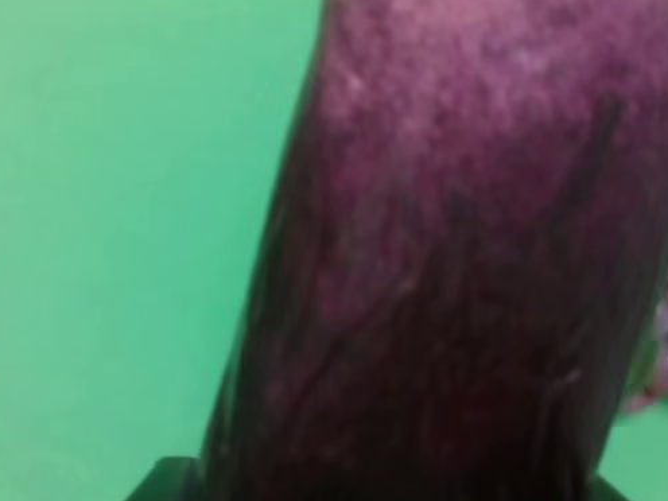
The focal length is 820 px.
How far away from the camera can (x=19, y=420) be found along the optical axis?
1.059 ft

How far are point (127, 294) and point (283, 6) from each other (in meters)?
0.12

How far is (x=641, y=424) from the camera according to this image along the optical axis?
330 mm

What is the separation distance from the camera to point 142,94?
1.015 feet

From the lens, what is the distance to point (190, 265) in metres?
0.32

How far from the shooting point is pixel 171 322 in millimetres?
320

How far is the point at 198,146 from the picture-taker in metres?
0.31

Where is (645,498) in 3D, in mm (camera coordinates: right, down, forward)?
(127, 101, 333)

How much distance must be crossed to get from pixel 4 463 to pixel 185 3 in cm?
19.2

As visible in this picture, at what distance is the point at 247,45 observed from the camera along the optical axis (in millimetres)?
308

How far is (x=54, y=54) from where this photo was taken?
0.31m

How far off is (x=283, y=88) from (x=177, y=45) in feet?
0.14

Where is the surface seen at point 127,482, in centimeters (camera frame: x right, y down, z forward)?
(-8.3, 9.3, 32.7)

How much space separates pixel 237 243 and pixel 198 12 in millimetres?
86

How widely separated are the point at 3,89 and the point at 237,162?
3.52 inches

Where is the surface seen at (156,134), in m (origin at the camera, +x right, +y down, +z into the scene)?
(-0.067, -0.044, 0.311)

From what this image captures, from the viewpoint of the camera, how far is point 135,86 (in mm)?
309

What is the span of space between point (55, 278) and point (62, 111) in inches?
2.49
